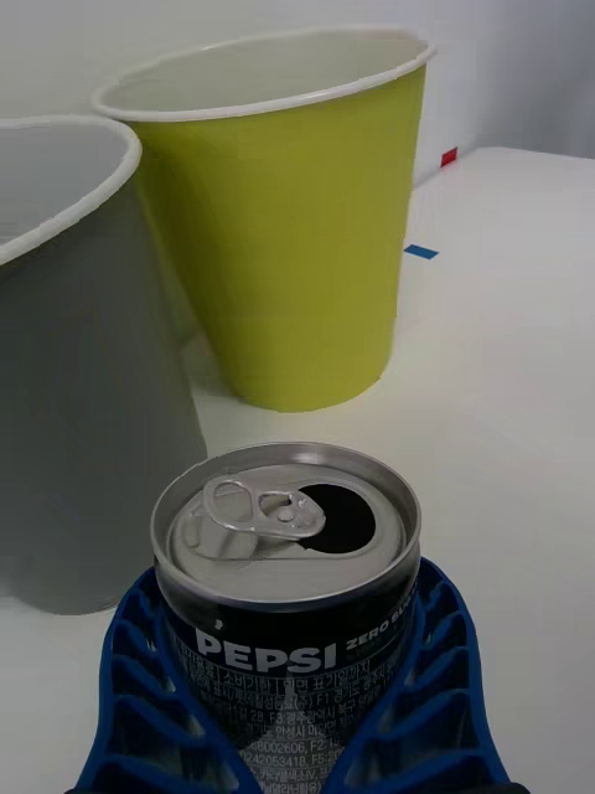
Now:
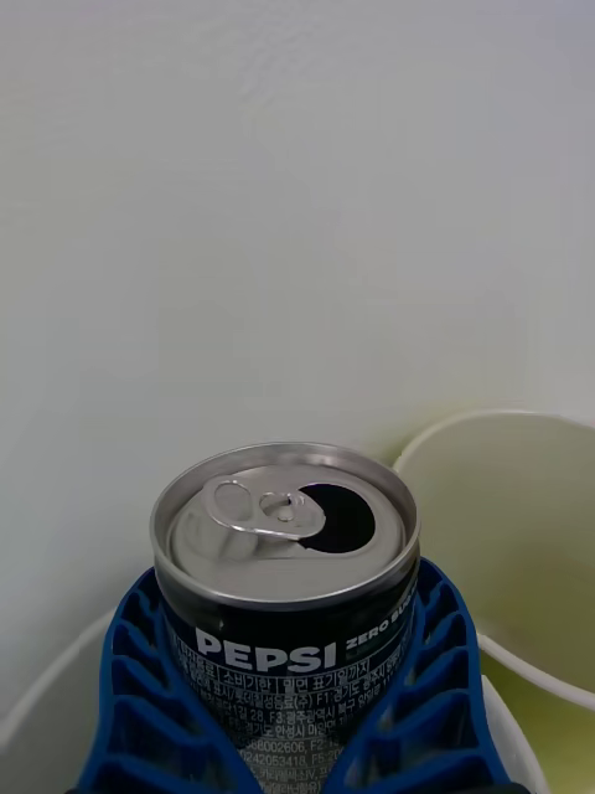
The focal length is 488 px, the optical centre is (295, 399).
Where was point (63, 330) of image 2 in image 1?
out of view
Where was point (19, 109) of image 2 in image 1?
out of view
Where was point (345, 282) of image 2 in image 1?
out of view
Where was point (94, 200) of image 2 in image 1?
out of view
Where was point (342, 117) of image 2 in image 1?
out of view
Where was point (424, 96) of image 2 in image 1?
out of view
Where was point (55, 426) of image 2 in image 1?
out of view
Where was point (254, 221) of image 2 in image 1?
out of view
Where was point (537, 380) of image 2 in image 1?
[292, 26]
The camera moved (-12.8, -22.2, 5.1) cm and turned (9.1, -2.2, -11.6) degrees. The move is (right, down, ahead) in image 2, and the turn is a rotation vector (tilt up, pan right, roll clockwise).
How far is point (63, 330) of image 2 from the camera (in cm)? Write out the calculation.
Match in image 1: out of view, so can't triangulate
Depth by eye ≈ 18.0 cm
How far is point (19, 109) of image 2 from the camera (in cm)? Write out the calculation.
Match in image 1: out of view, so can't triangulate
Depth by eye ≈ 15.3 cm
